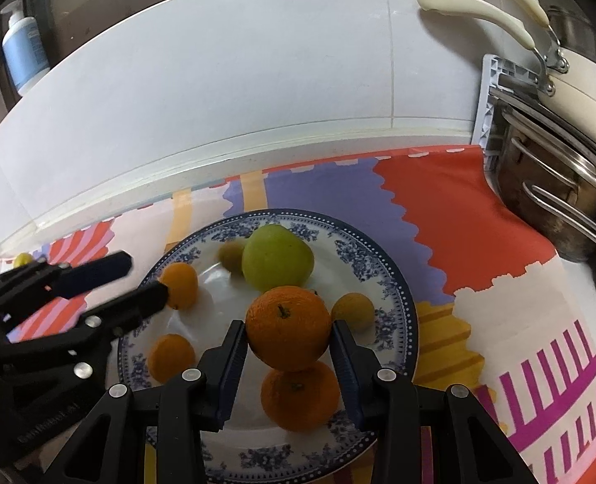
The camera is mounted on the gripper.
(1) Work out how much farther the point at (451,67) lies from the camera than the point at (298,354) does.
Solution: 12 cm.
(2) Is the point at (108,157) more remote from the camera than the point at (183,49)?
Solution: Yep.
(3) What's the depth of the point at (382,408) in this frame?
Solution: 6 cm.
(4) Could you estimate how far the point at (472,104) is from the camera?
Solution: 25 cm.
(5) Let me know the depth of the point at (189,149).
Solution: 27 cm.
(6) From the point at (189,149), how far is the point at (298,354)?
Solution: 26 cm.
